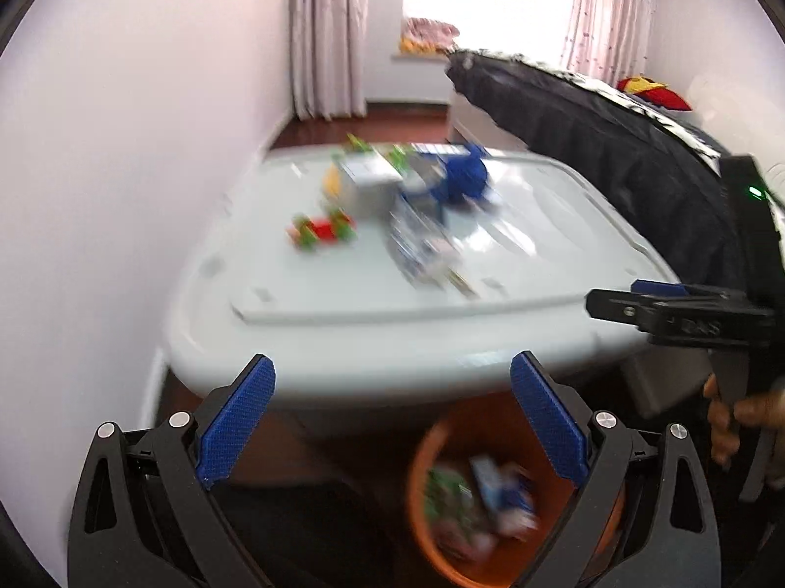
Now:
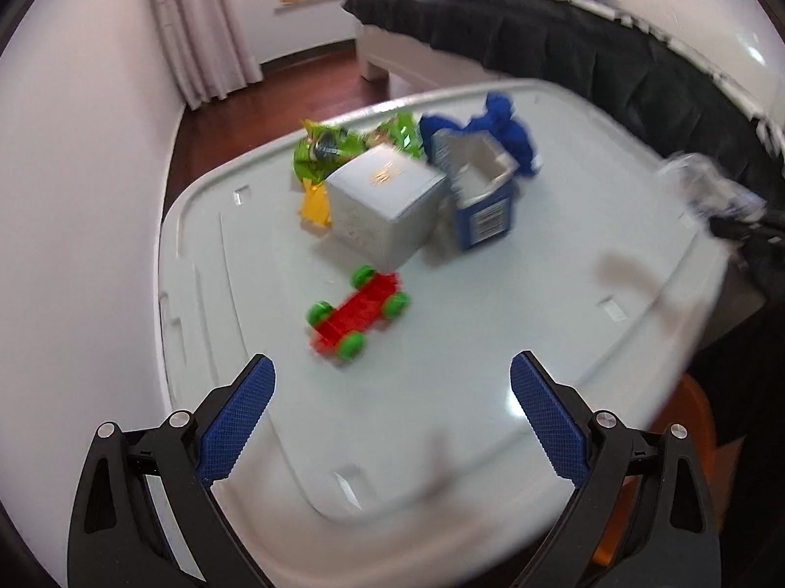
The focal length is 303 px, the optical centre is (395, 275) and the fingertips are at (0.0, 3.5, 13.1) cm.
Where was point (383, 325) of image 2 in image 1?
[331, 240]
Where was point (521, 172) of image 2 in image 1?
[473, 196]
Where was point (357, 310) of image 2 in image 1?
[320, 226]
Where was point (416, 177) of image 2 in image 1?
[387, 173]
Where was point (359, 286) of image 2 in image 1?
[329, 218]
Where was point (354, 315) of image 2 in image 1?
[317, 227]
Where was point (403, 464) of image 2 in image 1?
[294, 300]
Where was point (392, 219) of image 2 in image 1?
[358, 186]
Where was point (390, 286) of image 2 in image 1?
[345, 222]
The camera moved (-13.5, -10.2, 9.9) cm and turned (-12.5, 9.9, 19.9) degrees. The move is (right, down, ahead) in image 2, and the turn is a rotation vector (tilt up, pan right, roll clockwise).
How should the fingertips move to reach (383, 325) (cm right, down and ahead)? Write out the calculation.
Match in image 1: (331, 240)
Lens distortion: small
Without the rotation = (331, 240) rotated by (12.5, -9.9, -19.9) degrees = (249, 204)
Disparity in x = 249 - 383 = -134 px
Pixels from centre = 249 - 395 = -146 px
Depth = (focal length × move right - pixels from centre × move ahead) / disparity = (303 × (-13.5) - (-146) × 9.9) / (-134) = (-4090.5 - (-1445.4)) / (-134) = -2645.1 / (-134) = 19.7 cm
Right of the camera = (x - centre x) × depth / focal length = (383 - 395) × 19.7 / 303 = -0.8 cm
Down from the camera = (y - centre y) × depth / focal length = (325 - 275) × 19.7 / 303 = 3.3 cm
Offset = (right, down, depth) - fingertips = (-0.8, 3.3, 19.7) - (0.0, 3.5, 13.1) = (-0.8, -0.2, 6.6) cm
Is that point where the fingertips would close? no
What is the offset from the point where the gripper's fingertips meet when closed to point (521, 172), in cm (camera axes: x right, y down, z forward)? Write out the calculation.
Match in image 1: (473, 196)
Lens distortion: too large to triangulate
Depth ≈ 25.2 cm
Right of the camera ≈ 11.7 cm
Down from the camera ≈ -9.6 cm
Offset = (right, down, depth) - fingertips = (11.7, -9.6, 25.2) - (0.0, 3.5, 13.1) = (11.7, -13.1, 12.1) cm
Is that point where the fingertips would close? no
